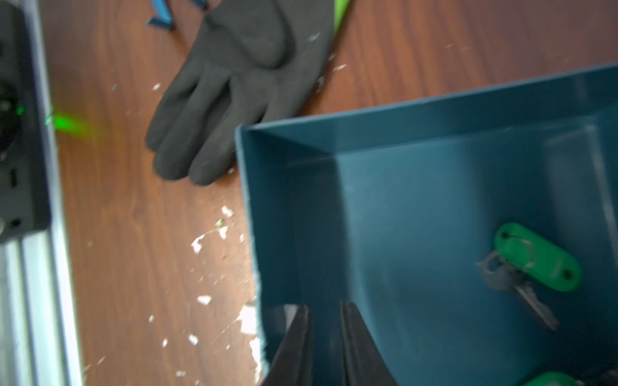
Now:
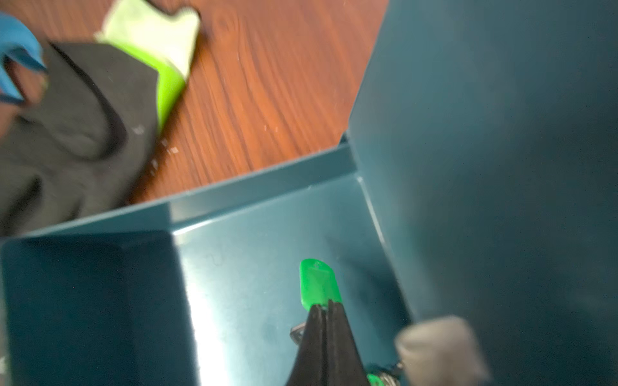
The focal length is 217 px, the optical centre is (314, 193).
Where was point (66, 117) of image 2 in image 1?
[248, 19]
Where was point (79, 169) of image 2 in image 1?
[259, 76]
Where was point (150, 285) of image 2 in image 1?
[314, 206]
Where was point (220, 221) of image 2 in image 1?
[388, 154]
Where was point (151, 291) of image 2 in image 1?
[315, 212]
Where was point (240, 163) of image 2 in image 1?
[414, 88]
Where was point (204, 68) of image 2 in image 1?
out of view
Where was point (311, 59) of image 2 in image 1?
out of view
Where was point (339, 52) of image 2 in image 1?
out of view
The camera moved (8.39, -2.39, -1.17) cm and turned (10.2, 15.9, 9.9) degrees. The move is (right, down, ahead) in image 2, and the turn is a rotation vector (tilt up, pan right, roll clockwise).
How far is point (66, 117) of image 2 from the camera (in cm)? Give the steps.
Same point in image 1: (248, 19)
Lens distortion: small, but non-square pixels can throw off triangulation
Depth: about 17.2 cm
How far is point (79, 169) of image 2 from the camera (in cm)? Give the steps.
Same point in image 1: (259, 76)
Lens distortion: small, but non-square pixels can throw off triangulation
Depth: about 16.5 cm
